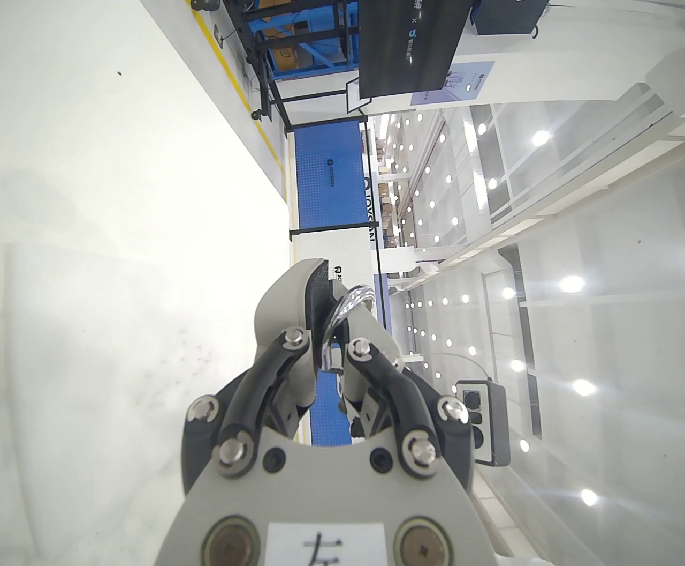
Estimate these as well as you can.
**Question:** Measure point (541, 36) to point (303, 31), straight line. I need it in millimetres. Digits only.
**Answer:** 2736

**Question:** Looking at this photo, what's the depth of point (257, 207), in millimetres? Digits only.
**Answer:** 529

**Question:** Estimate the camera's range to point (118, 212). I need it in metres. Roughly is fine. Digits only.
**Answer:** 0.21

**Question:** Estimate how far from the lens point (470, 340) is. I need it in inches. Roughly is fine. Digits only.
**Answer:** 351

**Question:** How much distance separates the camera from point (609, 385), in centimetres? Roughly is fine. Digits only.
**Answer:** 509

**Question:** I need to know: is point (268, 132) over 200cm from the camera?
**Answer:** yes

